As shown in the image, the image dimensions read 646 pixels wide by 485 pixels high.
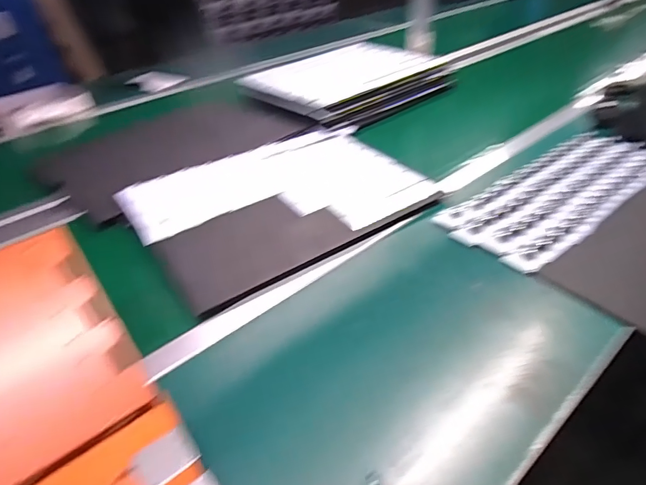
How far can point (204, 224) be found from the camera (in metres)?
0.736

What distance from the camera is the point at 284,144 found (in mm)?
907

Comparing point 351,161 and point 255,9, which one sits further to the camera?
point 255,9

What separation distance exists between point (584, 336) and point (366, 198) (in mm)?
411

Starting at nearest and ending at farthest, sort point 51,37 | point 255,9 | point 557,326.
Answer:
point 557,326
point 51,37
point 255,9

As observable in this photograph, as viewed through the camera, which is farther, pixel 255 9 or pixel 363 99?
pixel 255 9

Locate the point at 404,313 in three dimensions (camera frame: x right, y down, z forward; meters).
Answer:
(0.116, 0.101, 0.610)

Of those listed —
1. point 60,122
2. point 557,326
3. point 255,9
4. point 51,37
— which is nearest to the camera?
point 557,326

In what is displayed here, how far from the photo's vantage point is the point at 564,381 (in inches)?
19.07

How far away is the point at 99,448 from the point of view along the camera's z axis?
42.3cm

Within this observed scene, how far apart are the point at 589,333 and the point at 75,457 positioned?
578mm

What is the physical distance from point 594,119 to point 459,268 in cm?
54.1

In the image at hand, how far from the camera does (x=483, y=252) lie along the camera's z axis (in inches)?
26.00

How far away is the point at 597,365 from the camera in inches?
19.15

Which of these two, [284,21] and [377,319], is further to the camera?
[284,21]

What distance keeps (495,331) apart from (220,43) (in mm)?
2231

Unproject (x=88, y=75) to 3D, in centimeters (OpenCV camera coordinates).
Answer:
(-106.3, -75.7, 199.9)

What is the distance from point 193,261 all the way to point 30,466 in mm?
313

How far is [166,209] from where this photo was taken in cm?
75.1

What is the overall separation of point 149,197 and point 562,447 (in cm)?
95.9

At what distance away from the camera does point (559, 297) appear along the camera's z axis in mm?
574

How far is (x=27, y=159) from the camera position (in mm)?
1223

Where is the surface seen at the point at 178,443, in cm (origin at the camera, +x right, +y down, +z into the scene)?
(-13.9, 19.3, 42.2)
